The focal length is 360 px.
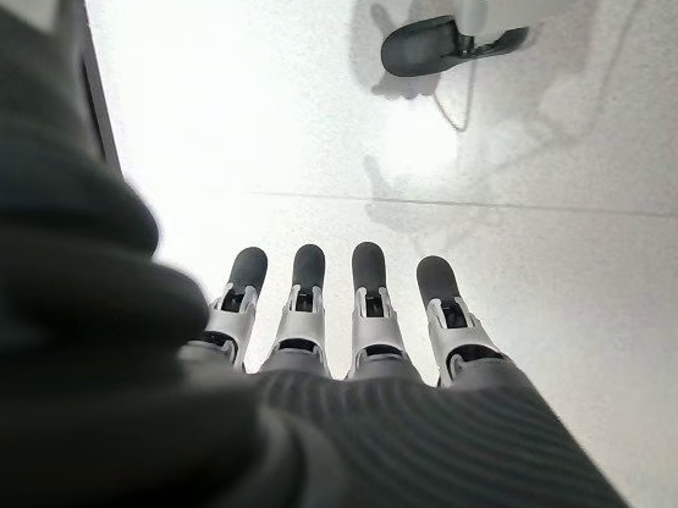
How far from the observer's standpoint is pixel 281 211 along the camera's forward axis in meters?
0.65

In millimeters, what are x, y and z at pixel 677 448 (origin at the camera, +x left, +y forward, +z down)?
(-578, 646, 334)

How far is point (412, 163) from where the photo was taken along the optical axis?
58.2cm

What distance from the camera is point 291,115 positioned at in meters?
0.59

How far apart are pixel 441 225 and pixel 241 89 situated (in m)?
0.39

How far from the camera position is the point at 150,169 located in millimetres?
656

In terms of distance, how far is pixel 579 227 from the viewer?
564 millimetres

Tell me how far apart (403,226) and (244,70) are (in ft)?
1.18

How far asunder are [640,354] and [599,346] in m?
0.06

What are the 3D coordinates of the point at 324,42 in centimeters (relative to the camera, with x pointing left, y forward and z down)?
(2.3, 54.3, -31.4)

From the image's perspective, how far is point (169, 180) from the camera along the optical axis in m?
0.66

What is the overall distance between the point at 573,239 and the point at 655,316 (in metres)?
0.17

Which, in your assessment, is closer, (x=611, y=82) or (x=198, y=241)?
(x=611, y=82)

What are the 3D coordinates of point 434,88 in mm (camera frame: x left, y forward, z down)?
(-136, 541, -239)

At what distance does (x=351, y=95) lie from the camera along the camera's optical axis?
22.21 inches

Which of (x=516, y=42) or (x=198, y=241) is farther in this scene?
(x=198, y=241)

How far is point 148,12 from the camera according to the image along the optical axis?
556mm

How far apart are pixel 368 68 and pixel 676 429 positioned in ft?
2.54

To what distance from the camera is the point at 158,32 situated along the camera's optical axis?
0.57 meters

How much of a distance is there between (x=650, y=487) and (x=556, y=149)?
0.65 metres
